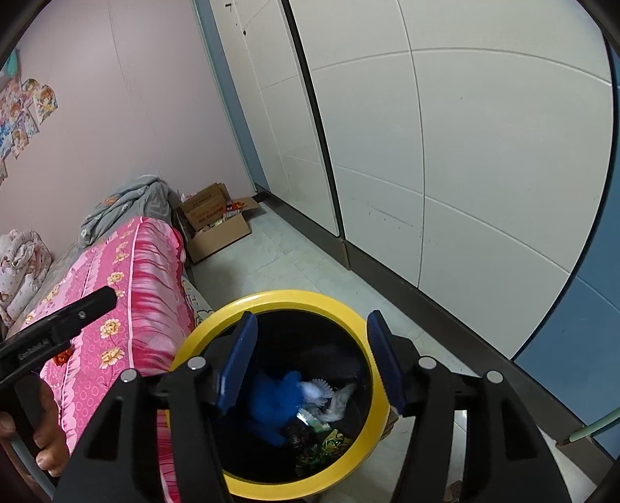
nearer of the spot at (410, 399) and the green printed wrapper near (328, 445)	spot at (410, 399)
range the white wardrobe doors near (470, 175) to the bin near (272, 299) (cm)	40
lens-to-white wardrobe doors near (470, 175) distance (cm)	36
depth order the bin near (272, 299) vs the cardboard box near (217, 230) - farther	cardboard box
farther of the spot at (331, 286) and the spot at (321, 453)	spot at (331, 286)
